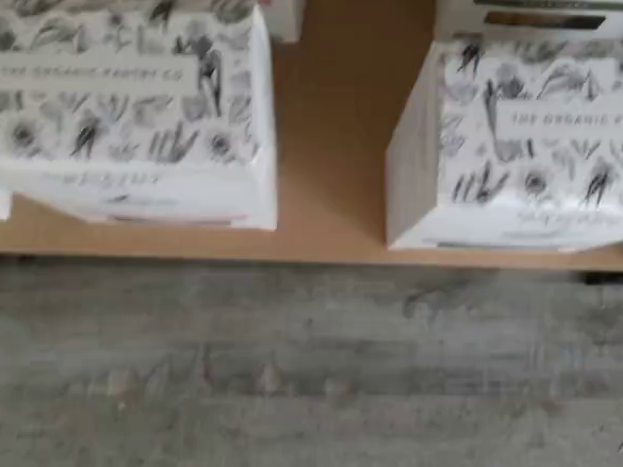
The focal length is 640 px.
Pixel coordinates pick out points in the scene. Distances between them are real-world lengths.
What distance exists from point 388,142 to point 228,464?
0.26 m

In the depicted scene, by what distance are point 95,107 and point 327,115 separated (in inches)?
8.24

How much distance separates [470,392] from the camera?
0.47 m

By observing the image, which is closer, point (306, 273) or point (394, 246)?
point (394, 246)

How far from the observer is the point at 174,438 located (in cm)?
46.5

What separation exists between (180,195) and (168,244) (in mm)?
132

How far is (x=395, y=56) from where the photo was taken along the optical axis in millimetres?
428

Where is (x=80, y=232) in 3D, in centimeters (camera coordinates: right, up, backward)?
(-14.8, 0.1, -41.8)

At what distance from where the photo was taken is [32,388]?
1.542 ft

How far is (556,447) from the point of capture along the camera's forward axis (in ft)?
1.53

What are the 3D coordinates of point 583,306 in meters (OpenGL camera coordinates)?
(0.206, -0.056, -0.483)

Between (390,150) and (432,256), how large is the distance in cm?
7.6

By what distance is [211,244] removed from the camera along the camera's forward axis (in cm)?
41.8

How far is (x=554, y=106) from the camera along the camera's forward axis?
23.4 centimetres

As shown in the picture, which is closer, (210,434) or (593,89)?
(593,89)

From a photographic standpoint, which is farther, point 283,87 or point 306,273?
point 306,273

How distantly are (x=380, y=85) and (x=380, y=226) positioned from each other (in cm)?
9.4

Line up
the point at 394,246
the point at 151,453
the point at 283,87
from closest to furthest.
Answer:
the point at 394,246 → the point at 283,87 → the point at 151,453

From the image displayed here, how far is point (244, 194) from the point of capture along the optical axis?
293 millimetres

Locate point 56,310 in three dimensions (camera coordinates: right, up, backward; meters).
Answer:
(-0.186, -0.056, -0.478)

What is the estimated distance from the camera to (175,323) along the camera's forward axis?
0.48 m

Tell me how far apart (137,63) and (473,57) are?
0.12m

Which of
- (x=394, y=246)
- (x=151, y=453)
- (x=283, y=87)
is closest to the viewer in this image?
(x=394, y=246)
